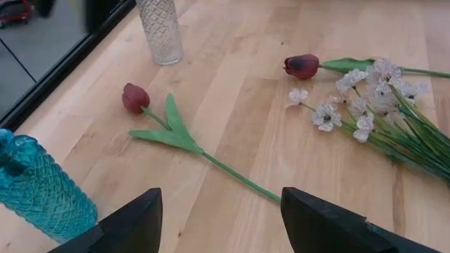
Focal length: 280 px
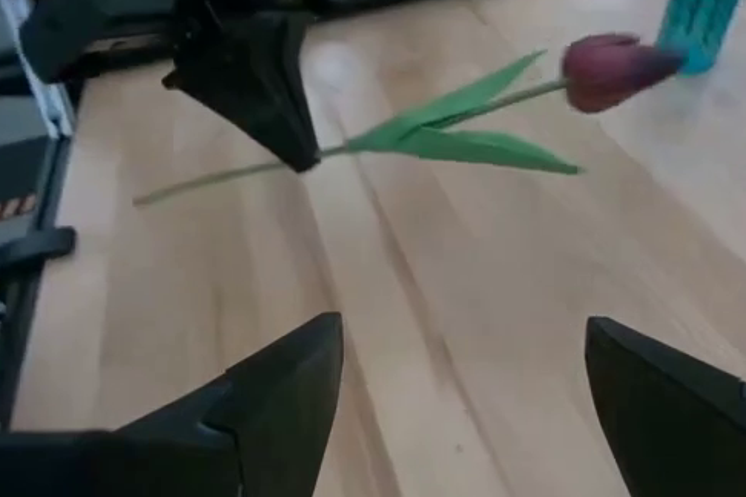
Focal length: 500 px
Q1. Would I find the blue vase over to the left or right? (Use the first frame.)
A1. left

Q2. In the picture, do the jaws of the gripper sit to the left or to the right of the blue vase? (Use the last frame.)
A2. left

